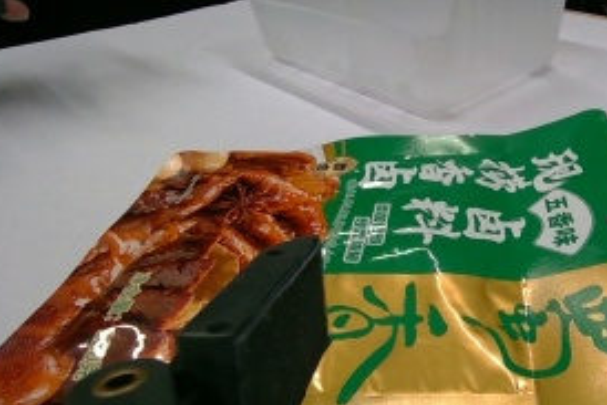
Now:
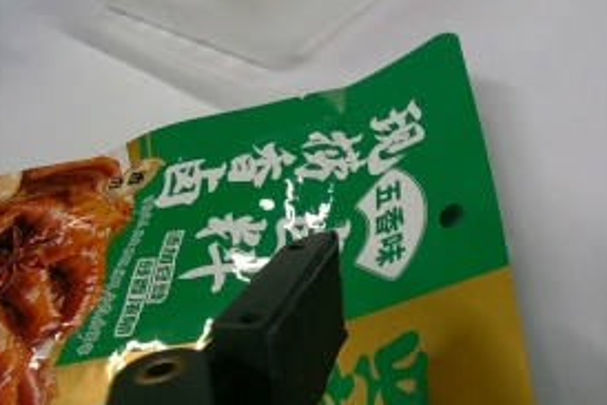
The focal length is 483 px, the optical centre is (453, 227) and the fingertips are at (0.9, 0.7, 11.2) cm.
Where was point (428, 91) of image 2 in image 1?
[582, 144]
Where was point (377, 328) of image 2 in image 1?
[563, 283]
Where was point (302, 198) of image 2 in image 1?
[482, 198]
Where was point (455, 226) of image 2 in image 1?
out of view
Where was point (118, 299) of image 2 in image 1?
[342, 239]
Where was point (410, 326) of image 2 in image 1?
[593, 282]
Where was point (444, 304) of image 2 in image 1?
out of view
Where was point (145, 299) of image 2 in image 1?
[365, 242]
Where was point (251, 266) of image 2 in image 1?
[450, 234]
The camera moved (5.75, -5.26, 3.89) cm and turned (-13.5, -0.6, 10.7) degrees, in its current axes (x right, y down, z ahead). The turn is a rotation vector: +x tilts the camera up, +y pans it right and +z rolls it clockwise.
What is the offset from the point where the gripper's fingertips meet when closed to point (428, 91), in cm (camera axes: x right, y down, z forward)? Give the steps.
Same point in image 1: (582, 144)
Lens distortion: small
Without the rotation = (582, 144) rotated by (13.5, 0.6, -10.7) degrees = (568, -6)
Disparity in x = 568 - 428 = 140 px
Pixels from centre = 568 - 453 = 115 px
Depth = (focal length × move right - pixels from centre × move ahead) / disparity = (483 × 5.75 - 115 × 3.89) / 140 = (2777.25 - 447.35) / 140 = 2329.9 / 140 = 16.6 cm
Right of the camera = (x - centre x) × depth / focal length = (428 - 453) × 16.6 / 483 = -0.9 cm
Down from the camera = (y - centre y) × depth / focal length = (91 - 227) × 16.6 / 483 = -4.7 cm
Offset = (right, down, depth) - fingertips = (-0.9, -4.7, 16.6) - (0.9, 0.7, 11.2) = (-1.8, -5.4, 5.4) cm
Between the fingers? no
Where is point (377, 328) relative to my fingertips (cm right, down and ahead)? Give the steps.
Same point in image 1: (563, 283)
Lens distortion: small
Without the rotation = (563, 283) rotated by (13.5, 0.6, -10.7) degrees = (567, 147)
Disparity in x = 567 - 377 = 190 px
Pixels from centre = 567 - 453 = 114 px
Depth = (focal length × move right - pixels from centre × move ahead) / disparity = (483 × 5.75 - 114 × 3.89) / 190 = (2777.25 - 443.46) / 190 = 2333.79 / 190 = 12.3 cm
Right of the camera = (x - centre x) × depth / focal length = (377 - 453) × 12.3 / 483 = -1.9 cm
Down from the camera = (y - centre y) × depth / focal length = (328 - 227) × 12.3 / 483 = 2.6 cm
Offset = (right, down, depth) - fingertips = (-1.9, 2.6, 12.3) - (0.9, 0.7, 11.2) = (-2.8, 1.9, 1.1) cm
Between the fingers? no
